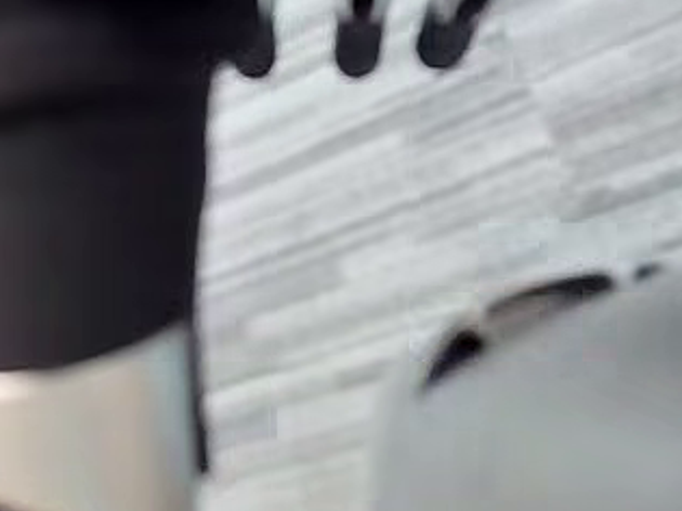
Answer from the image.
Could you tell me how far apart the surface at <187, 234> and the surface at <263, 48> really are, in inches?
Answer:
The distance is about 2.6in.
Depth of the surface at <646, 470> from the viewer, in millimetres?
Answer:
I'd say 135mm.
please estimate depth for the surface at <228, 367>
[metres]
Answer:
Around 0.699m.
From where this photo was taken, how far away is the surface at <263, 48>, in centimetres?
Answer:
Roughly 11.7cm from the viewpoint.
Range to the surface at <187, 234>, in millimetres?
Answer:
Maybe 61mm.
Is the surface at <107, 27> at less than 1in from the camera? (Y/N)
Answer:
N
